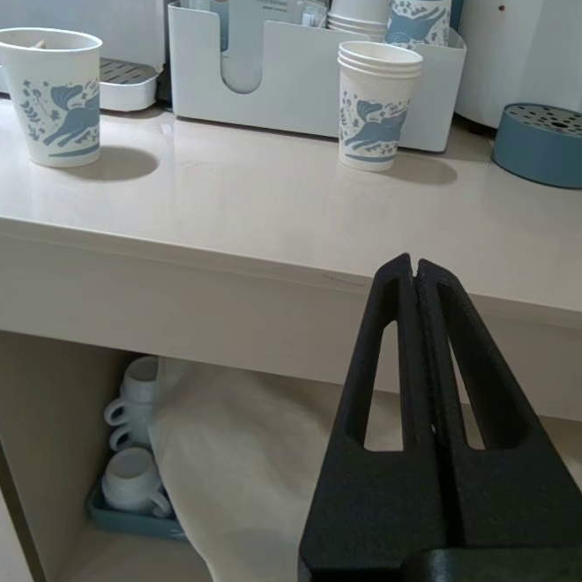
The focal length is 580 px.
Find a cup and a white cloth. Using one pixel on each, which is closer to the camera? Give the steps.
Cup: at (48, 57), depth ≈ 39.7 cm
White cloth: at (241, 421), depth ≈ 67.4 cm
Comparison: 39.7 < 67.4
Closer: cup
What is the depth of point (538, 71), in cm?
61.4
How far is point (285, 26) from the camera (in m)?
0.525
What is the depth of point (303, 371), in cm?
43.5
